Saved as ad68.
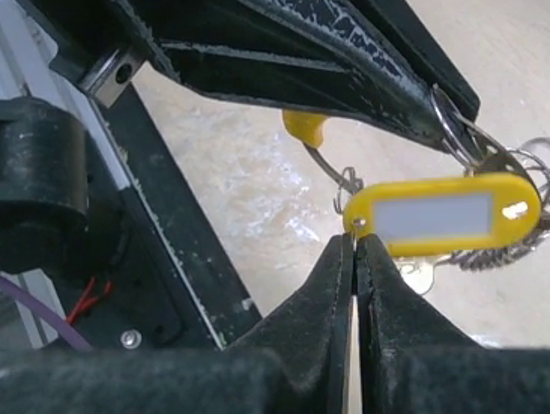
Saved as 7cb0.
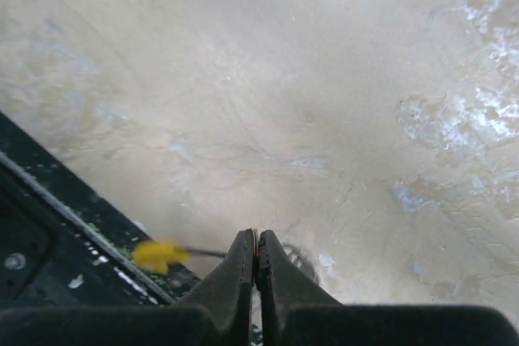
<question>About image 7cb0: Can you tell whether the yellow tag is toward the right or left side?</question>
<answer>left</answer>
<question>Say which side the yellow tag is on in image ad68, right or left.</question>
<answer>right</answer>
